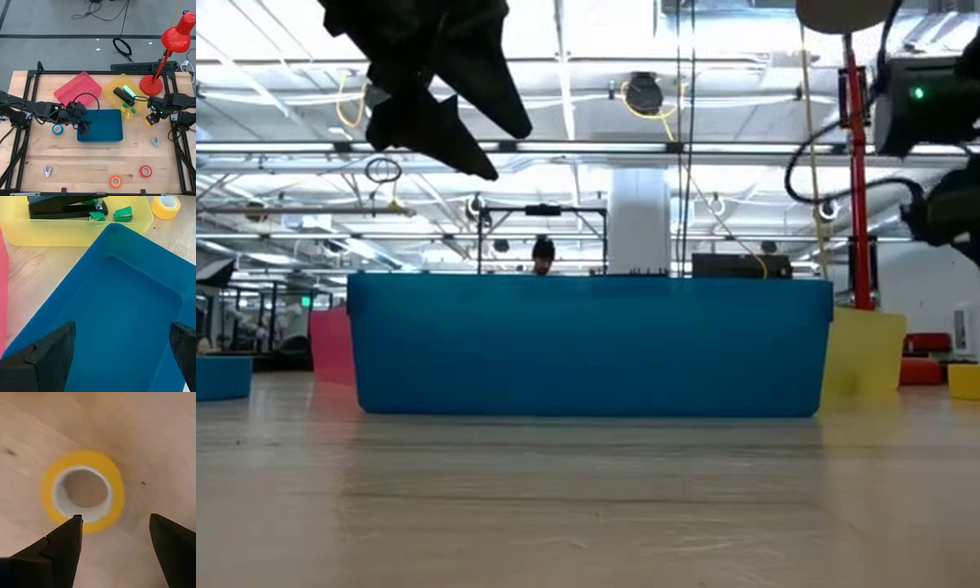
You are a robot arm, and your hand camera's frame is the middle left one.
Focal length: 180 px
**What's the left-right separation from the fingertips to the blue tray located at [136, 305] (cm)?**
Just about 4cm right.

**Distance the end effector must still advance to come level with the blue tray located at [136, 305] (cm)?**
About 18cm, forward only.

